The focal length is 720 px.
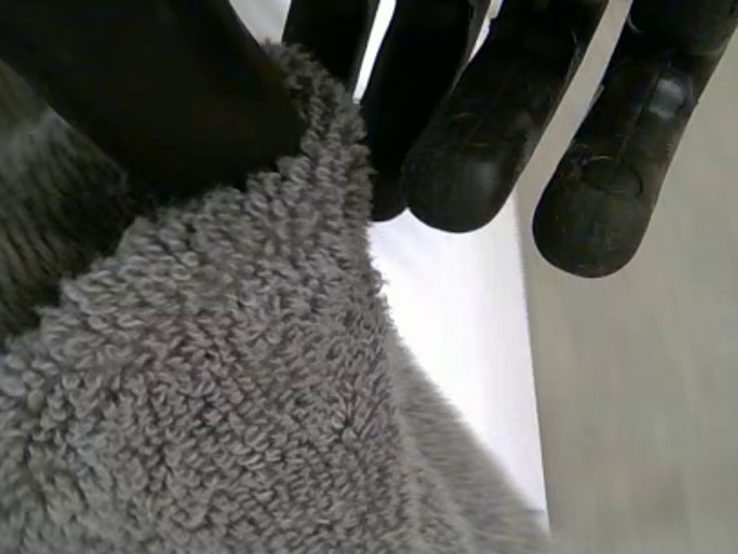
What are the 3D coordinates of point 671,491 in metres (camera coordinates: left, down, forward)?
(-0.267, 0.189, 0.632)

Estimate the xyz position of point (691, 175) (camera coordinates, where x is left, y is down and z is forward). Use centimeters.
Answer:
(-32.7, -10.3, 72.6)

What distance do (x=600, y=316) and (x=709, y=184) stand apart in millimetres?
171

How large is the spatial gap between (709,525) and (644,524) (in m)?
0.053

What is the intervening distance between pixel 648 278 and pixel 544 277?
0.104 m

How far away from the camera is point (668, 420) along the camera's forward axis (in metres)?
0.655

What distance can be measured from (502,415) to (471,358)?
0.244ft

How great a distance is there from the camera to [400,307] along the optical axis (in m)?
0.461

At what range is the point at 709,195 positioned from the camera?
2.330 ft

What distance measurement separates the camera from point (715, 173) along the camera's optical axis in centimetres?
71.5

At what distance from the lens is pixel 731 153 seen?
2.347ft

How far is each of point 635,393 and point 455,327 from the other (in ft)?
0.775

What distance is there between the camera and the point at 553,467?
0.687 meters

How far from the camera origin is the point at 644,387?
0.674 m

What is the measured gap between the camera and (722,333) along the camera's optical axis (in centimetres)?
65.9

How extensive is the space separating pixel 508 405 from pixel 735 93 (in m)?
0.409

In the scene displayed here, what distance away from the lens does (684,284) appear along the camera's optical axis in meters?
0.691

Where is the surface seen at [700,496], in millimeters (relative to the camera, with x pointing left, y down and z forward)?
(-287, 190, 620)
